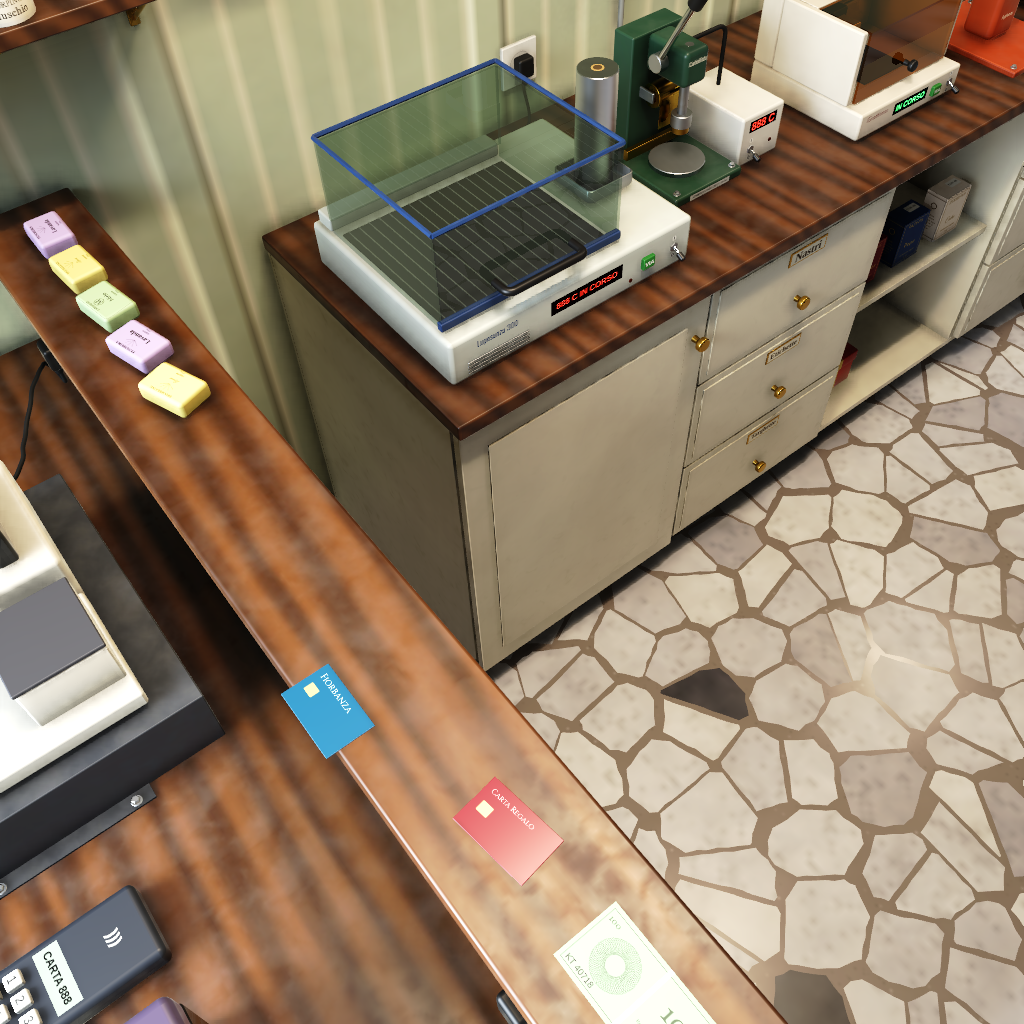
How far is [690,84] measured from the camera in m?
1.696

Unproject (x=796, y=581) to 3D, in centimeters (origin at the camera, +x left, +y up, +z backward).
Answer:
(-67.4, -16.5, -233.2)

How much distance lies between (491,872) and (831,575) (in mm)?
1690

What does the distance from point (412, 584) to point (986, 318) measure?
5.736ft

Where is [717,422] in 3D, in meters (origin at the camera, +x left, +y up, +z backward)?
(-0.427, 0.186, -2.044)

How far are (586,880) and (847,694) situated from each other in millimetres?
1472

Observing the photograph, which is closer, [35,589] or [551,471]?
[35,589]

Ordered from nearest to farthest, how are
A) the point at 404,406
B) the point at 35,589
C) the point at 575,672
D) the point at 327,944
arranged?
1. the point at 327,944
2. the point at 35,589
3. the point at 404,406
4. the point at 575,672

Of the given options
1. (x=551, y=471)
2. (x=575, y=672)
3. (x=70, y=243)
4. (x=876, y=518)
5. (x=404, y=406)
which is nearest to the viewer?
(x=70, y=243)

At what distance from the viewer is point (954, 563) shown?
2.350 meters

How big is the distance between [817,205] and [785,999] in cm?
143.9

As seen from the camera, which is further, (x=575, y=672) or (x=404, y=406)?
(x=575, y=672)

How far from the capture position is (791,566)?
2.359m

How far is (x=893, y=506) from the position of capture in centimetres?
246.0

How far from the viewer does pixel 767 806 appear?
6.564 feet

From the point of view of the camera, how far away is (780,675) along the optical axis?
218.1 centimetres

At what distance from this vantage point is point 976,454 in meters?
2.555

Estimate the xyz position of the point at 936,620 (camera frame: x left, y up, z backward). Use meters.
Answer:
(-0.973, -0.249, -2.255)

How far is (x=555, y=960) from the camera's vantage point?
802 millimetres

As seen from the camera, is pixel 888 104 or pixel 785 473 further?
pixel 785 473

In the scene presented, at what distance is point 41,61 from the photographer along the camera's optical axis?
1.373 meters

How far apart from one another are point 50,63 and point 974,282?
7.089ft

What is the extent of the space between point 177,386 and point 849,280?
4.624 feet
